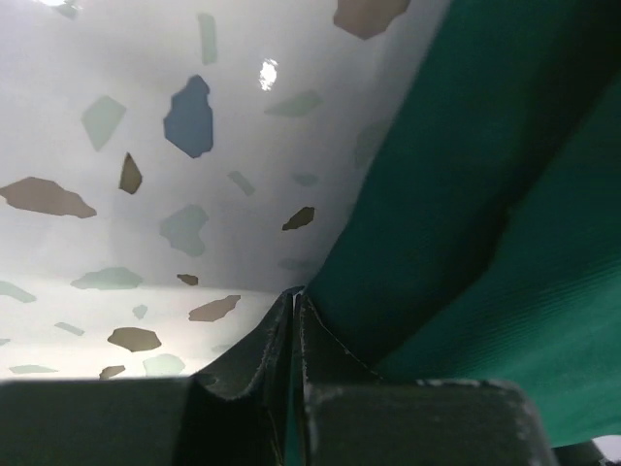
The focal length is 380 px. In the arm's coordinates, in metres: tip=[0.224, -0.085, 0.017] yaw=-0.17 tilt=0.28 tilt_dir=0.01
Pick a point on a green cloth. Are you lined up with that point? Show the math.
Green cloth: pixel (505, 194)
Where the gripper would land: (291, 283)
Gap right in the image ~ 0.061 m
Gap up in the image ~ 0.053 m
Image right, in the arm's axes = (cos(yaw), sin(yaw)) = (cos(-0.17), sin(-0.17)) = (0.986, -0.169)
Image up, in the arm's axes = (-sin(yaw), cos(yaw)) = (0.169, 0.986)
Move = gap right * image right + gap up * image up = 0.061 * (0.986, -0.169) + 0.053 * (0.169, 0.986) = (0.069, 0.042) m
Goal = tip + move = (0.224, -0.085) + (0.069, 0.042) = (0.293, -0.043) m
Length of the move = sqrt(0.069**2 + 0.042**2) = 0.081 m
Lined up (within 0.02 m)? 0.081 >= 0.02, so no
